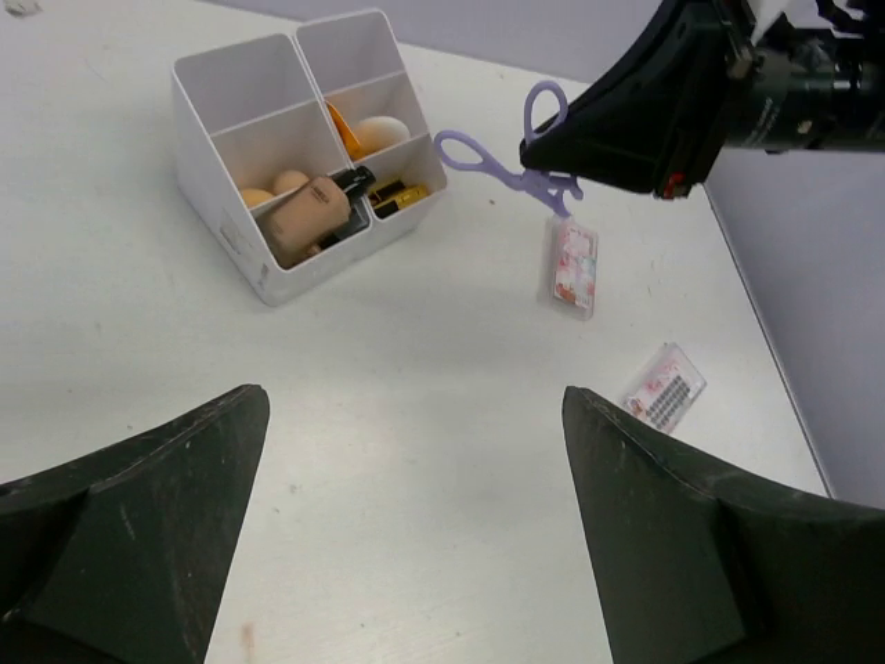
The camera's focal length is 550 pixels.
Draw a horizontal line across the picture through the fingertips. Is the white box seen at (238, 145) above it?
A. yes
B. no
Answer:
A
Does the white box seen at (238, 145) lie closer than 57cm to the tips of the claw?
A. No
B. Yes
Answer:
B
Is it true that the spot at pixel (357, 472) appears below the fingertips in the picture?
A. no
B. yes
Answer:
B
